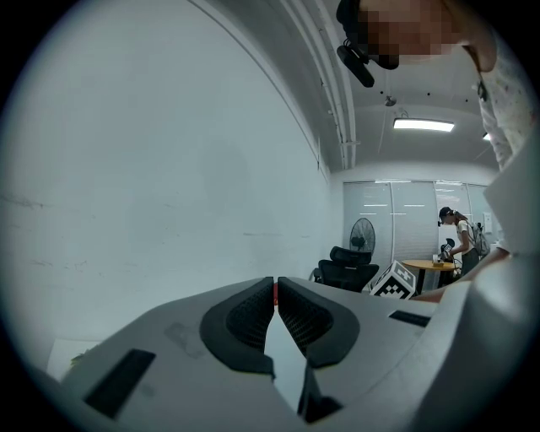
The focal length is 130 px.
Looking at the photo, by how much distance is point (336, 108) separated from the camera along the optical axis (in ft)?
4.075

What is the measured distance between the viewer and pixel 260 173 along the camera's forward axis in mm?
630

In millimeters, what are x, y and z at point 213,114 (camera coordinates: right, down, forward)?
(-219, -380, 380)

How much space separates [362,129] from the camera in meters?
2.218

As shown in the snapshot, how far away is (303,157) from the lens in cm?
118.0

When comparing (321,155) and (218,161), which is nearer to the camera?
(218,161)

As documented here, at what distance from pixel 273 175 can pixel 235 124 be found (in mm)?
345

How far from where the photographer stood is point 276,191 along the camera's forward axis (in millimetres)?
757

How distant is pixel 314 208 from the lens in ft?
4.863

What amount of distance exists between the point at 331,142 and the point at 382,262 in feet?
9.582

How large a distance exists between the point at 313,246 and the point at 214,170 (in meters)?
1.382

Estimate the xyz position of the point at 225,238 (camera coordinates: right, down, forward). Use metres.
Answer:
(-0.171, 0.088, 0.459)

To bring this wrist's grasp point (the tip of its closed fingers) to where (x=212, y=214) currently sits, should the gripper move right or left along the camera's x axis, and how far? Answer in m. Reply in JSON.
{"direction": "left", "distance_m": 0.210}

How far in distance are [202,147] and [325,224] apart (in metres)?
2.097

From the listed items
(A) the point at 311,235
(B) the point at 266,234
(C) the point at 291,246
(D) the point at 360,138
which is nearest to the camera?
(B) the point at 266,234

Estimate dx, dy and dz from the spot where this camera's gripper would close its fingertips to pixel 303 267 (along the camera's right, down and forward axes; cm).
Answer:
(30.7, 45.9, 107.0)

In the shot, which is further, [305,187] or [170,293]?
[305,187]

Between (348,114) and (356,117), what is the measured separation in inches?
44.13

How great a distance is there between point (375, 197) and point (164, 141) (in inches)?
124.22

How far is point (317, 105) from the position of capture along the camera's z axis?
6.237 ft

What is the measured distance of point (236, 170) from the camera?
1.637 feet

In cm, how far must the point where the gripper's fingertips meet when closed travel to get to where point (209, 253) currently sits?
37.1

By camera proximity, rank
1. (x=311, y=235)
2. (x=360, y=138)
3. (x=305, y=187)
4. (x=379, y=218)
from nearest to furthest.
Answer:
(x=305, y=187) → (x=311, y=235) → (x=379, y=218) → (x=360, y=138)

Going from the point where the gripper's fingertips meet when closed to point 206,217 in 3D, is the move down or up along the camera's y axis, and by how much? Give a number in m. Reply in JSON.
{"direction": "up", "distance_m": 0.046}

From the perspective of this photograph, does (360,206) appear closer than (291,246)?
No

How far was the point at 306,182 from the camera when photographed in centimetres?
123.6

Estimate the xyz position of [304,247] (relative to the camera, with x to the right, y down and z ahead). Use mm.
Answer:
(316, 313, 1178)
